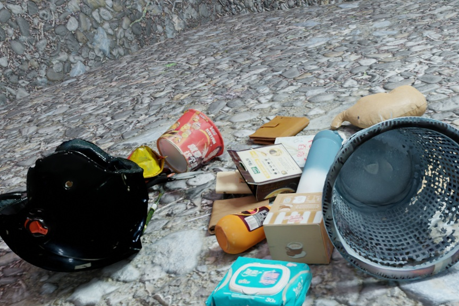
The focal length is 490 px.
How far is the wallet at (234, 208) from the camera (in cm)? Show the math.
Edges: (208, 231), (268, 200)
True span across the view ≈ 12.9 cm
Span in the image = sqrt((268 - 208)^2 + (231 - 200)^2) = 68 px
Distance = focal length * true span / span in the image = 490 * 12.9 / 68 = 93.0 cm
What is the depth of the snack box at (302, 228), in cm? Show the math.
Edges: (298, 193), (298, 262)
True span across the view ≈ 11.0 cm
Span in the image = 262 - 193 = 69 px
Distance = focal length * true span / span in the image = 490 * 11.0 / 69 = 78.1 cm
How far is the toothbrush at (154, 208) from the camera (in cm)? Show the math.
Edges: (163, 190), (143, 230)
True span across the view ≈ 9.3 cm
Span in the image = sqrt((163 - 143)^2 + (230 - 190)^2) = 45 px
Distance = focal length * true span / span in the image = 490 * 9.3 / 45 = 101.3 cm
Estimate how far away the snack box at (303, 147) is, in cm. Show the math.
Edges: (274, 144), (346, 136)
True span across the view ≈ 15.4 cm
Span in the image = sqrt((346 - 274)^2 + (144 - 136)^2) = 72 px
Distance = focal length * true span / span in the image = 490 * 15.4 / 72 = 104.8 cm
